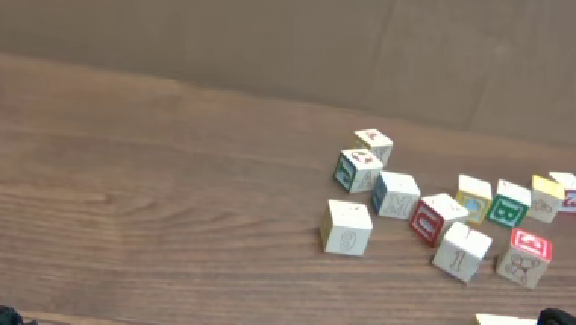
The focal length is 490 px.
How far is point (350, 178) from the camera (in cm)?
45.0
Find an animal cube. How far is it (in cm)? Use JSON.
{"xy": [346, 224], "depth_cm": 36.2}
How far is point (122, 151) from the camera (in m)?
0.447
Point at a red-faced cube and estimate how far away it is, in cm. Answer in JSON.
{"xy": [440, 211], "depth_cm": 39.8}
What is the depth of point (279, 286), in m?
0.336
